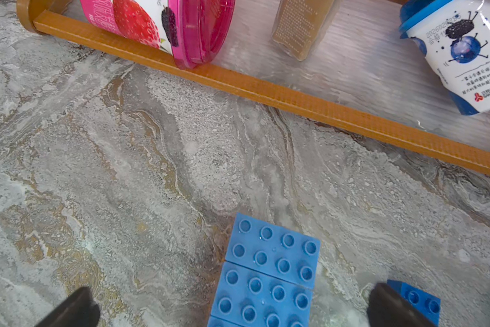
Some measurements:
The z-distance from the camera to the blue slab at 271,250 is 19.6 cm.
